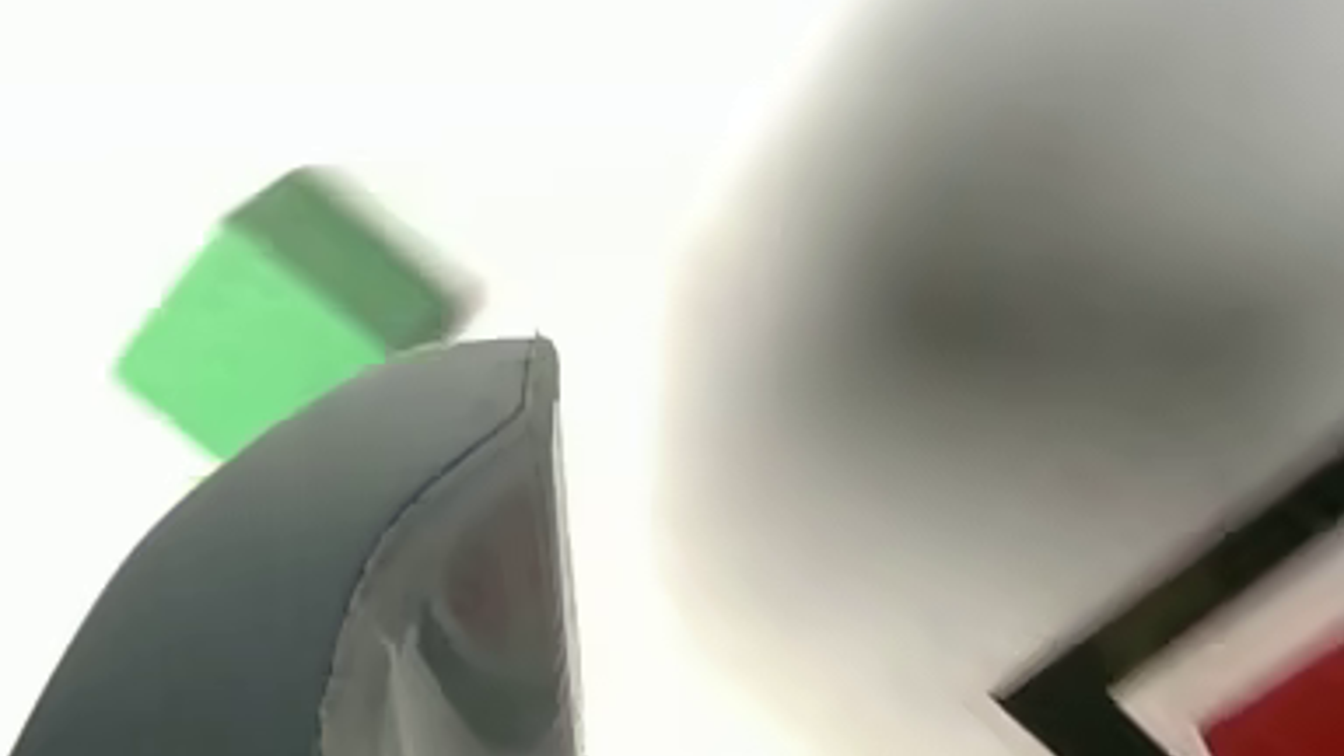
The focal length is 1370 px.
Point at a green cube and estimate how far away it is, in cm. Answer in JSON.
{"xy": [299, 299], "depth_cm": 23.4}
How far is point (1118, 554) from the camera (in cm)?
27.6
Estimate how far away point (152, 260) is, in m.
0.277
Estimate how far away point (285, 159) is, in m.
0.264
